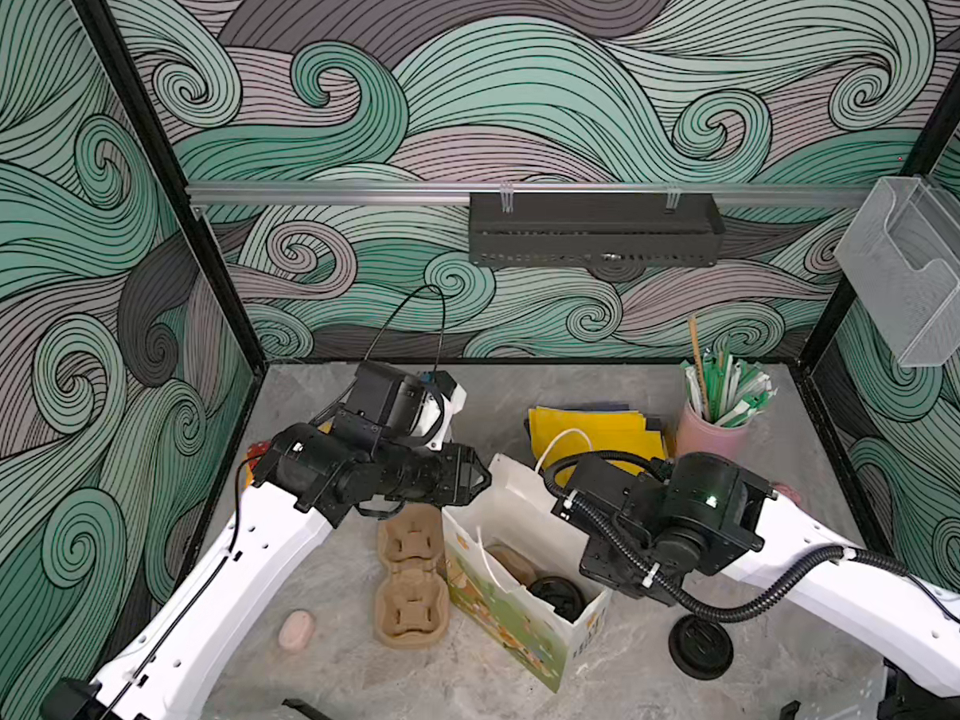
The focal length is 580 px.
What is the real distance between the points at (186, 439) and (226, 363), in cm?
20.3
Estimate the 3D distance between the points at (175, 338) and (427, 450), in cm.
62.1
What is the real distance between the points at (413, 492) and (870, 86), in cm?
88.4
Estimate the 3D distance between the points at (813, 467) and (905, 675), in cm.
64.4
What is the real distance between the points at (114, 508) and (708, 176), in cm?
105.6
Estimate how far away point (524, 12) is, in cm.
78.0
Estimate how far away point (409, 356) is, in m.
1.245
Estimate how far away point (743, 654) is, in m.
0.848
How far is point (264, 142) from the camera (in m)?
0.919
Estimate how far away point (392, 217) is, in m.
1.027
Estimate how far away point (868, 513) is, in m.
1.056
